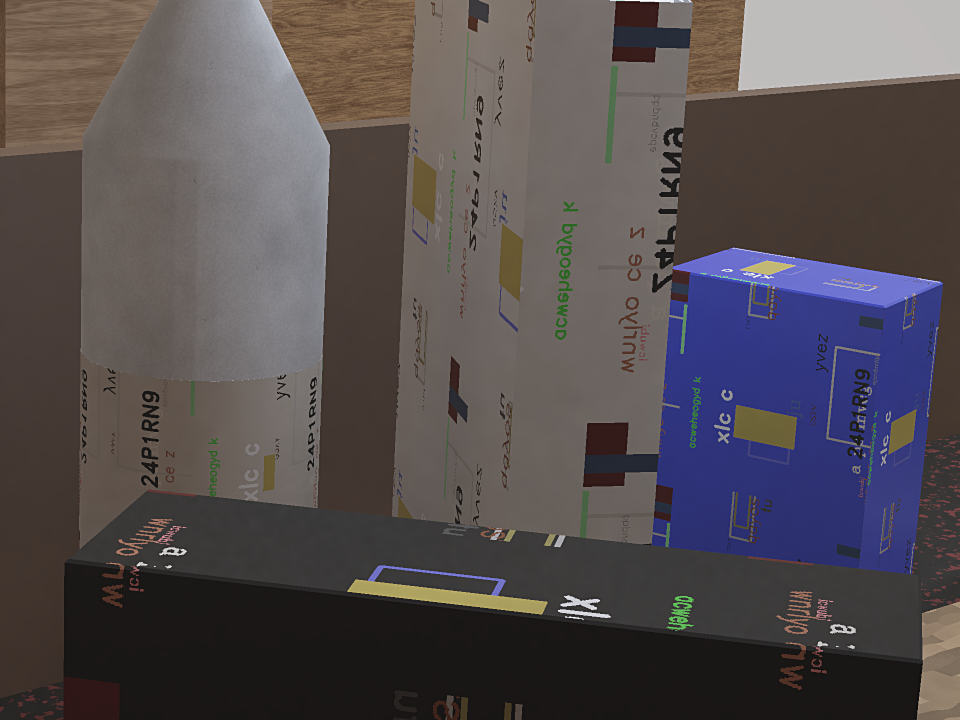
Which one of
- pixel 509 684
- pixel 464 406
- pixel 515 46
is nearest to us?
pixel 509 684

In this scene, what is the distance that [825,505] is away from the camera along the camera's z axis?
0.88m

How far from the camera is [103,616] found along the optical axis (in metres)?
0.53

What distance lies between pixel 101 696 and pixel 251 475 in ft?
0.78

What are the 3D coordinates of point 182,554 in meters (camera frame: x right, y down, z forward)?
(-0.074, 0.048, 0.537)

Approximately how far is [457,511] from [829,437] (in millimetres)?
154

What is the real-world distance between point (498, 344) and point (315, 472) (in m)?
0.09

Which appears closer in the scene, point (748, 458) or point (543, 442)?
point (543, 442)

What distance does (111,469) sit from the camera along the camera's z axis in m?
0.77

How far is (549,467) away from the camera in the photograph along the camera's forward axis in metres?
0.76

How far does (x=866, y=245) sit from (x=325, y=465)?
47.1 centimetres

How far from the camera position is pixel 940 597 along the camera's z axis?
1036 mm

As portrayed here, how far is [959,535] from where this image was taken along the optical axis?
1.13m

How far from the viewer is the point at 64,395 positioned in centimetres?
102.0

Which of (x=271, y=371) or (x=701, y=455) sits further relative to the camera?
(x=701, y=455)

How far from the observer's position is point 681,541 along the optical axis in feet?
3.00

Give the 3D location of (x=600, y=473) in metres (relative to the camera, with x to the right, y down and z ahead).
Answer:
(0.043, 0.040, 0.768)

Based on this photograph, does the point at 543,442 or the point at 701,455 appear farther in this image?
the point at 701,455

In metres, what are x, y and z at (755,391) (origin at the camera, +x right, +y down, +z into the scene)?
(0.112, 0.013, 0.883)

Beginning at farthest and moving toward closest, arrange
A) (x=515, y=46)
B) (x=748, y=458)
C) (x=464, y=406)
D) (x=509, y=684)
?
1. (x=748, y=458)
2. (x=464, y=406)
3. (x=515, y=46)
4. (x=509, y=684)

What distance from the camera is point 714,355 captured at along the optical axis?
2.920 ft

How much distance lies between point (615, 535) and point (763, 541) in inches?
5.38

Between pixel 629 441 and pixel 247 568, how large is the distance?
0.862 ft
